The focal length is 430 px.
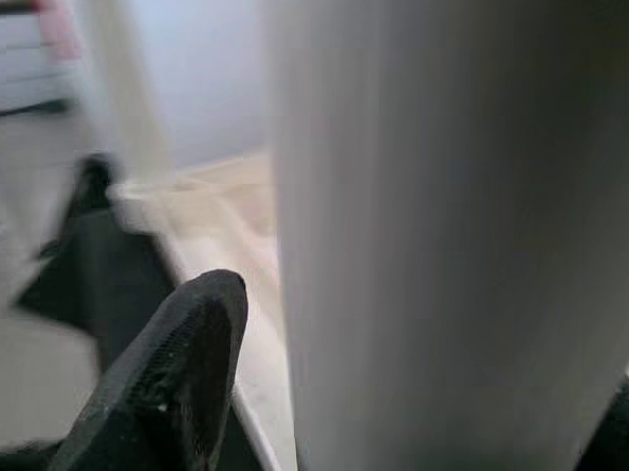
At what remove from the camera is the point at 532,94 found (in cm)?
7.4

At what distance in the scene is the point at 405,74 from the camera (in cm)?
6.0

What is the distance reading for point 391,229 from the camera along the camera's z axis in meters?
0.076

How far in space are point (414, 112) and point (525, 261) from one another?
3.7 cm

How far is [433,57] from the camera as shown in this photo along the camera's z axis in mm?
73

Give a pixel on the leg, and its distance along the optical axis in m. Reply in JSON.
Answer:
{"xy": [448, 224], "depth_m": 0.084}

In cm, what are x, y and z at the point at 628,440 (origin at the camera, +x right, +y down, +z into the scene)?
(5.3, 3.5, 7.3)

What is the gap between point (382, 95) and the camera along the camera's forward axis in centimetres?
6.4

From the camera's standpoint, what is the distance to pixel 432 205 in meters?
0.084

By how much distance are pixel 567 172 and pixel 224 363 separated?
0.073 metres

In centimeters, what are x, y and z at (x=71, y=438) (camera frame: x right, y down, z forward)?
(-3.4, 2.8, 6.0)

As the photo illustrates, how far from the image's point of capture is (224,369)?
8.0cm

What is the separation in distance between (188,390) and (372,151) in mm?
46

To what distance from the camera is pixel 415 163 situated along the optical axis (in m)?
0.082
